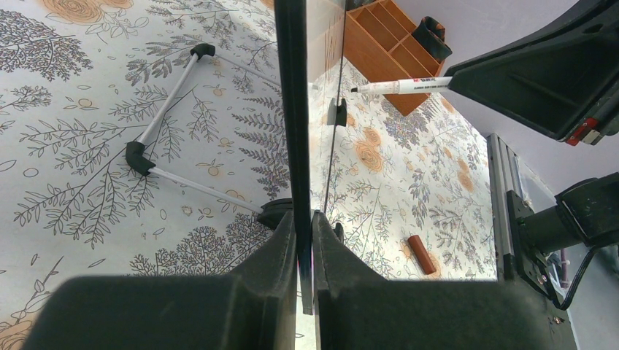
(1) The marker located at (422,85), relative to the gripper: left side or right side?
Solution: right
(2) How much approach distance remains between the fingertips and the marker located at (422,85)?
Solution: roughly 108 mm
